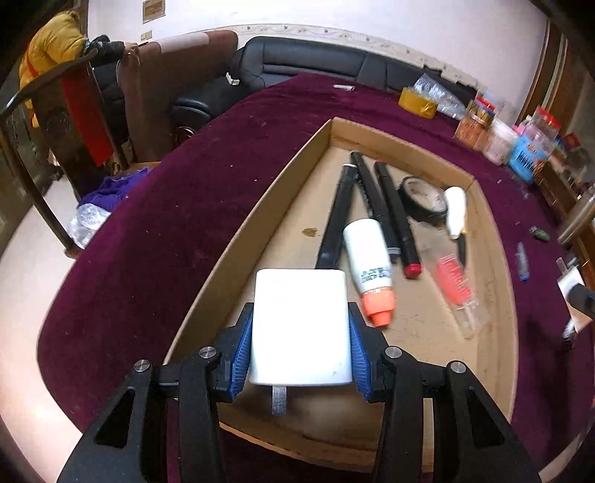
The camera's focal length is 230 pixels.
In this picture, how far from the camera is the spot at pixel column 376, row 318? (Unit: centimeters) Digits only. 12.9
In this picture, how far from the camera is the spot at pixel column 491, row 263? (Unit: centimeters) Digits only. 15.6
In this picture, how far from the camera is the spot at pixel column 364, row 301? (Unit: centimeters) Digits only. 13.2
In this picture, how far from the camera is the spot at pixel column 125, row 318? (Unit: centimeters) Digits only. 11.3
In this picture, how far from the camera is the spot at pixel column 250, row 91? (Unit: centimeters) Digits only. 118.2
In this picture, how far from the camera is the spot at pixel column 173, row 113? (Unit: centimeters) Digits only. 95.0
